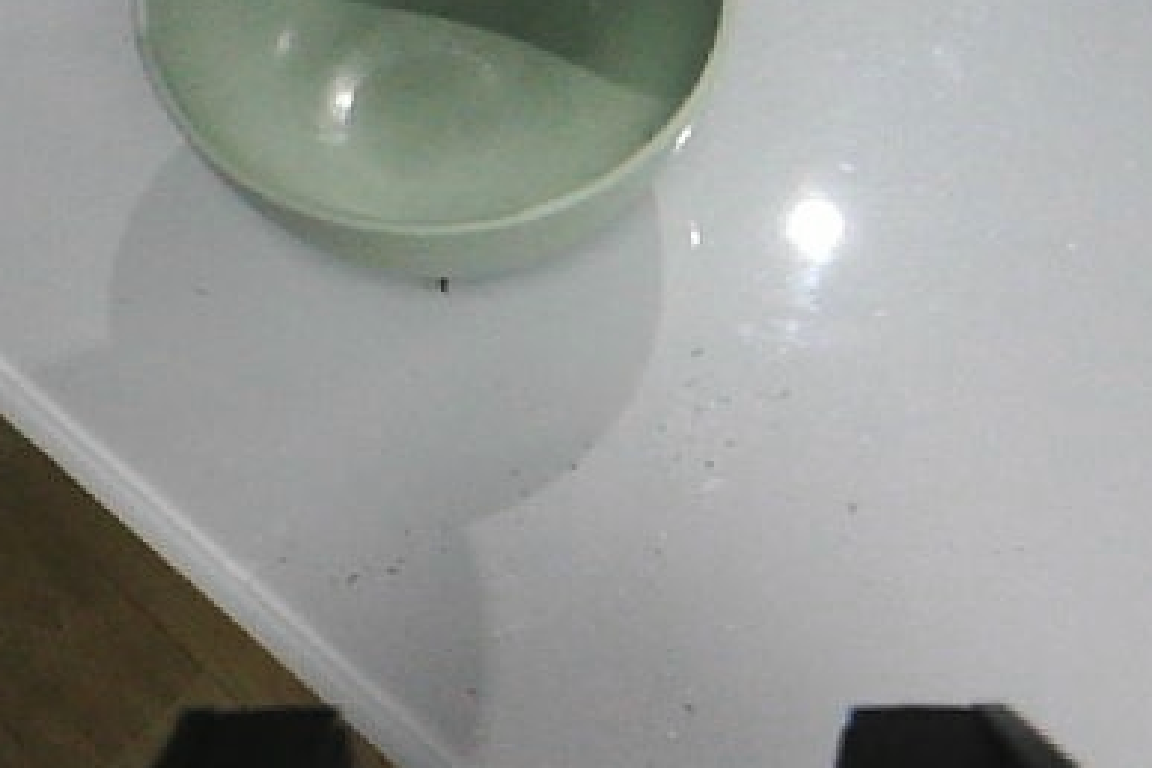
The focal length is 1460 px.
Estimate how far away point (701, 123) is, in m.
0.382
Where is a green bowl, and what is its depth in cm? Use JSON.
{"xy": [448, 87], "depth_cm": 37.5}
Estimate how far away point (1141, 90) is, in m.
0.388
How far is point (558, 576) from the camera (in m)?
0.332
